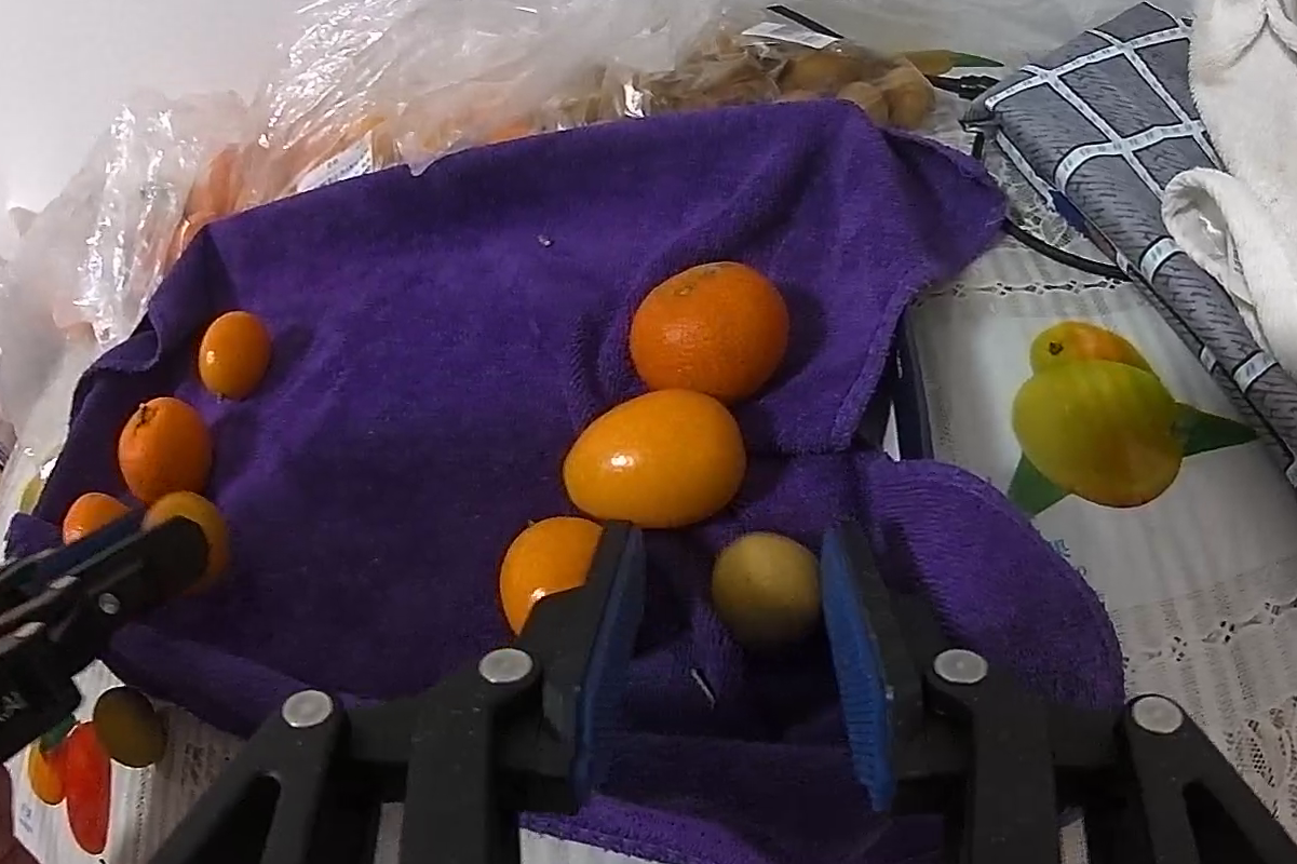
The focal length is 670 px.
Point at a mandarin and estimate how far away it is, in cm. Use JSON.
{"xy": [708, 332], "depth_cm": 15.9}
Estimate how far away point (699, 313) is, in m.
0.16
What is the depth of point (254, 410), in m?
0.21
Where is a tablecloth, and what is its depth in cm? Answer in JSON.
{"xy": [1095, 436], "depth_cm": 15.9}
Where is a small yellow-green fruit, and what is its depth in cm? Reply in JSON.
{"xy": [768, 589], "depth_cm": 12.5}
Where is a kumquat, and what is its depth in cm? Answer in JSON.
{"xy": [657, 457], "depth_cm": 14.1}
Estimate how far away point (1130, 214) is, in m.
0.17
